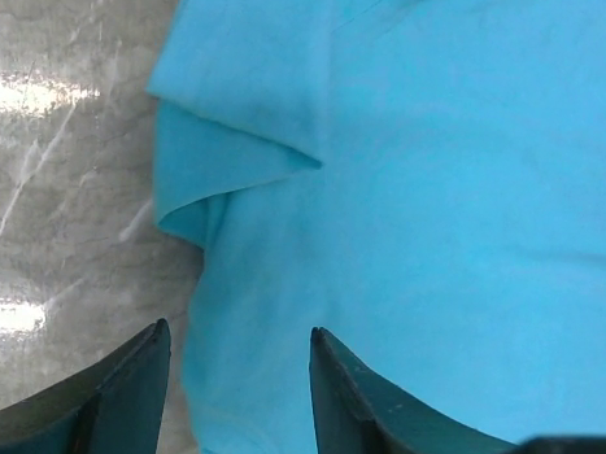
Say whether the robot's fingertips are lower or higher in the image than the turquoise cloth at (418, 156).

lower

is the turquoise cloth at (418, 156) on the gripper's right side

yes

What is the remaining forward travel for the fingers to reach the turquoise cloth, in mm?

121

